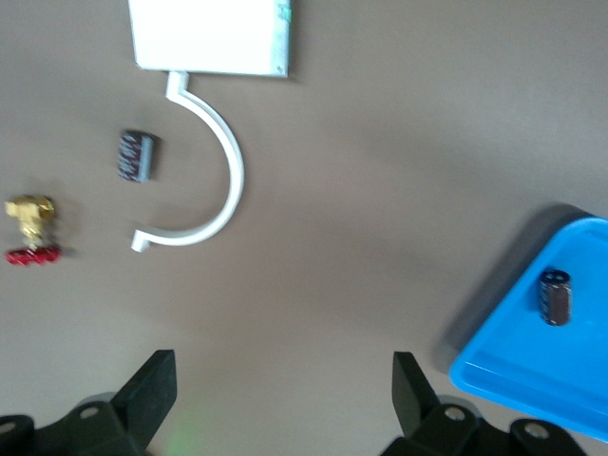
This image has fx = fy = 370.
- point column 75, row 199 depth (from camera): 411 mm.
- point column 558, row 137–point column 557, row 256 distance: 138 mm.
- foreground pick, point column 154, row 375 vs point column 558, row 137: Point column 154, row 375.
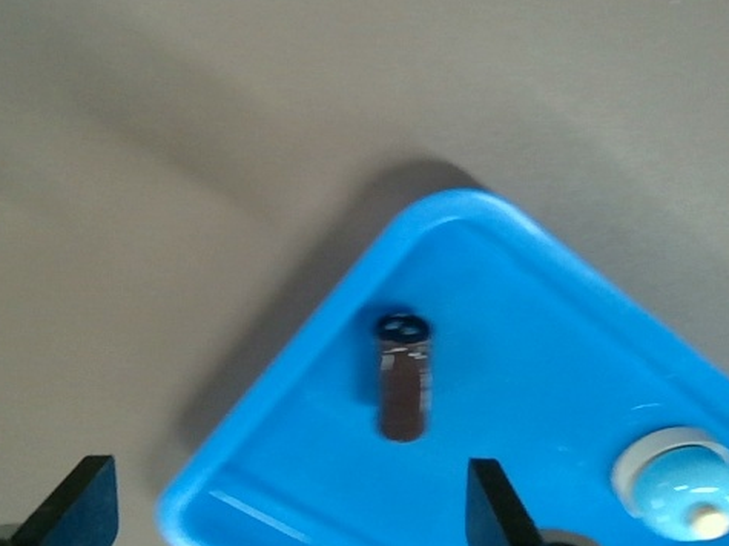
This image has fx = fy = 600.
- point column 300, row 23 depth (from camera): 248 mm.
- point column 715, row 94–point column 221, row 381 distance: 278 mm.
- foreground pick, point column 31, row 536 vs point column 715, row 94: Point column 31, row 536.
